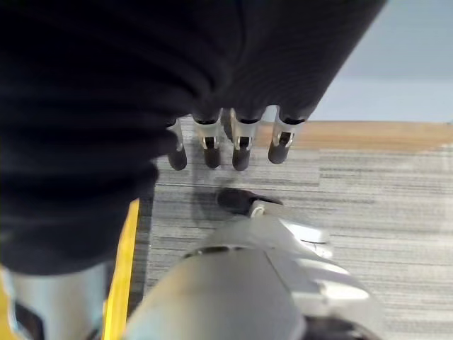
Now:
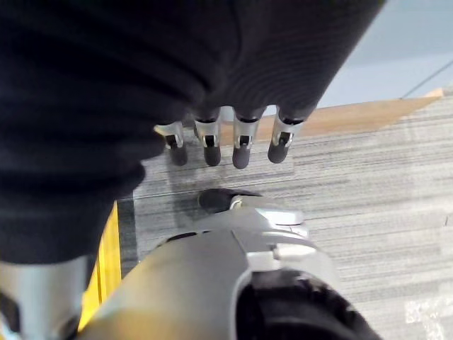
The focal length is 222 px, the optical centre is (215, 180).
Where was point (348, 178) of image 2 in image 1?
[375, 199]
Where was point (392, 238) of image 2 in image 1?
[413, 269]
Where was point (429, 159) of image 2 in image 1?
out of view
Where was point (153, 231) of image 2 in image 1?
[169, 218]
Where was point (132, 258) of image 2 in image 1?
[142, 242]
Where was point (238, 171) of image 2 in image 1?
[261, 173]
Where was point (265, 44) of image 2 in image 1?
on the gripper
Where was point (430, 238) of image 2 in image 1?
out of view
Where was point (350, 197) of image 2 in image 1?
[374, 220]
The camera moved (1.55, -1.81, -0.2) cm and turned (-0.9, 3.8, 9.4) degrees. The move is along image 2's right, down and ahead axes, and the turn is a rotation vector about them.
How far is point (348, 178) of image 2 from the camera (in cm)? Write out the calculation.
Match in image 1: (375, 199)
Lens distortion: small
With the camera's turn undone = (375, 199) rotated by (0.9, -3.8, -9.4) degrees = (354, 171)
Shift in y = 171 - 178 = -7 px, too small to triangulate
Depth by eye ≈ 56.2 cm
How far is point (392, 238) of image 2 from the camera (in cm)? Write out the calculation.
Match in image 1: (413, 269)
Lens distortion: small
With the camera's turn undone = (413, 269) rotated by (0.9, -3.8, -9.4) degrees = (398, 230)
Shift in y = 230 - 238 = -8 px, too small to triangulate
Depth by eye ≈ 54.6 cm
